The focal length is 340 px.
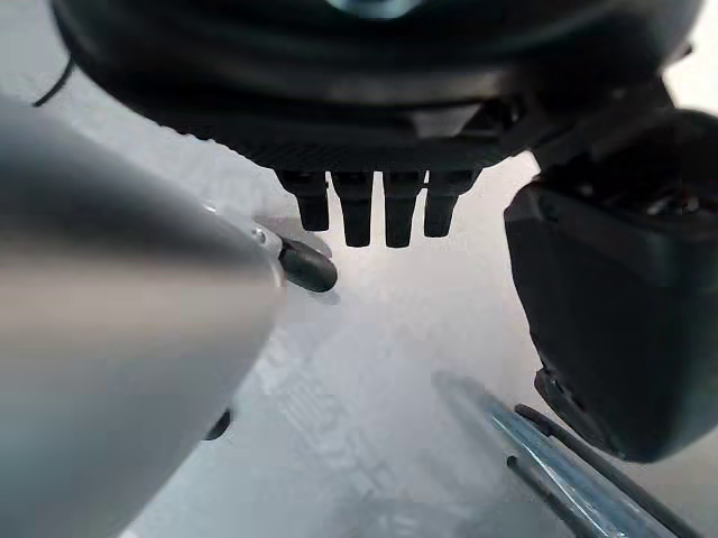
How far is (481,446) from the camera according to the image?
24.77 inches

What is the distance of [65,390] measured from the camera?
0.463 ft

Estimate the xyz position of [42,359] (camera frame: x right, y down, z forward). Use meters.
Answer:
(-0.131, 0.031, 0.131)

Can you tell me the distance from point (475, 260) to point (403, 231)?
462 millimetres

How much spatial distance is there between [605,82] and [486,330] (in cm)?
60.1

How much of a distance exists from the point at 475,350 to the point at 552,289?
22.86 inches

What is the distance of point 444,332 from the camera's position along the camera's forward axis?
614mm

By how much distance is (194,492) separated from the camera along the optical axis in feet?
2.031

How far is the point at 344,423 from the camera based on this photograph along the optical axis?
0.622 metres

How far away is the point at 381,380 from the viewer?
0.618 metres

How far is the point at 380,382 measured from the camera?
0.618 meters

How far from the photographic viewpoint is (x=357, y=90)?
5.1 cm

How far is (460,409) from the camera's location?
2.049 ft

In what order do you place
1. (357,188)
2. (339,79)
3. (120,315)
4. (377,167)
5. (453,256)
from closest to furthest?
(339,79) → (377,167) → (357,188) → (120,315) → (453,256)

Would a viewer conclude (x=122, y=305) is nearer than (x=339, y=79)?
No

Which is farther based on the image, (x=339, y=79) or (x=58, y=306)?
(x=58, y=306)

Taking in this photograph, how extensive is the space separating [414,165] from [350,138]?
0.066ft

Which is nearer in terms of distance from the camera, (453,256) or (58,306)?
(58,306)

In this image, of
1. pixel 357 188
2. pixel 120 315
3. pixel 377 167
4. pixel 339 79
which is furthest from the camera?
pixel 120 315

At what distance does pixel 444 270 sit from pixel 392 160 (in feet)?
1.770

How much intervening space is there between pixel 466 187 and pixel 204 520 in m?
0.775

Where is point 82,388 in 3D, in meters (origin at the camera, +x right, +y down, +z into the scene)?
(-0.130, 0.048, 0.149)

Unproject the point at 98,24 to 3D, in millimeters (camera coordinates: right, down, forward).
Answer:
(-35, -32, 41)
